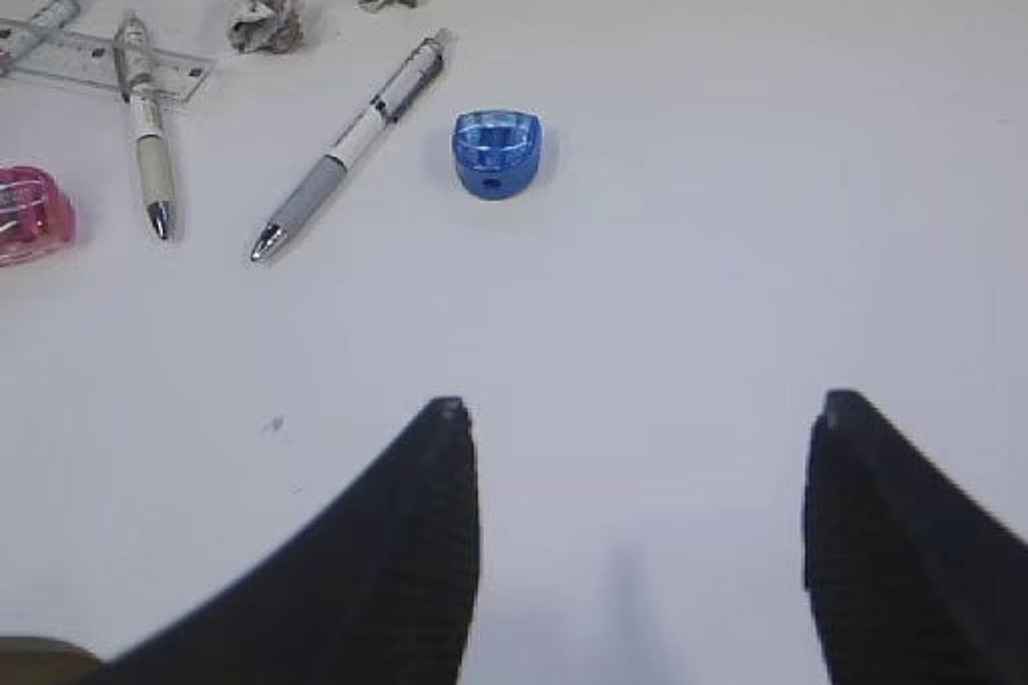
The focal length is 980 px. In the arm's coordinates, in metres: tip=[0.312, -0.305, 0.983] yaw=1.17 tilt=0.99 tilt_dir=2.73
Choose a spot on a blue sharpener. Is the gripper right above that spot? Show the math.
Blue sharpener: pixel (496, 141)
Spot straight below the gripper: (618, 675)
Error right in the picture ≈ -0.051 m
Error up in the picture ≈ 0.212 m
Picture right, in the arm's axes = (cos(yaw), sin(yaw)) = (cos(1.17), sin(1.17)) = (0.390, 0.921)
Picture up, in the arm's axes = (-sin(yaw), cos(yaw)) = (-0.921, 0.390)
Move = error right · picture right + error up · picture up = -0.051 · (0.390, 0.921) + 0.212 · (-0.921, 0.390) = (-0.215, 0.036) m
Target = tip + move = (0.312, -0.305) + (-0.215, 0.036) = (0.097, -0.269) m
Distance to move = √((-0.215)² + 0.036²) = 0.218 m
Lined up (within 0.02 m)? 0.218 ≥ 0.02, so no
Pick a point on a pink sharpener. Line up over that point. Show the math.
Pink sharpener: pixel (37, 221)
Spot straight below the gripper: (618, 675)
Error right in the picture ≈ -0.231 m
Error up in the picture ≈ 0.171 m
Picture right, in the arm's axes = (cos(yaw), sin(yaw)) = (cos(1.17), sin(1.17)) = (0.390, 0.921)
Picture up, in the arm's axes = (-sin(yaw), cos(yaw)) = (-0.921, 0.390)
Move = error right · picture right + error up · picture up = -0.231 · (0.390, 0.921) + 0.171 · (-0.921, 0.390) = (-0.248, -0.146) m
Target = tip + move = (0.312, -0.305) + (-0.248, -0.146) = (0.064, -0.451) m
Distance to move = √((-0.248)² + (-0.146)²) = 0.288 m
Already lined up (within 0.02 m)? 0.288 ≥ 0.02, so no
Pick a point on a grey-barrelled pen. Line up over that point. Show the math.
Grey-barrelled pen: pixel (422, 67)
Spot straight below the gripper: (618, 675)
Error right in the picture ≈ -0.089 m
Error up in the picture ≈ 0.264 m
Picture right, in the arm's axes = (cos(yaw), sin(yaw)) = (cos(1.17), sin(1.17)) = (0.390, 0.921)
Picture up, in the arm's axes = (-sin(yaw), cos(yaw)) = (-0.921, 0.390)
Move = error right · picture right + error up · picture up = -0.089 · (0.390, 0.921) + 0.264 · (-0.921, 0.390) = (-0.278, 0.021) m
Target = tip + move = (0.312, -0.305) + (-0.278, 0.021) = (0.034, -0.284) m
Distance to move = √((-0.278)² + 0.021²) = 0.279 m
Already lined up (within 0.02 m)? 0.279 ≥ 0.02, so no
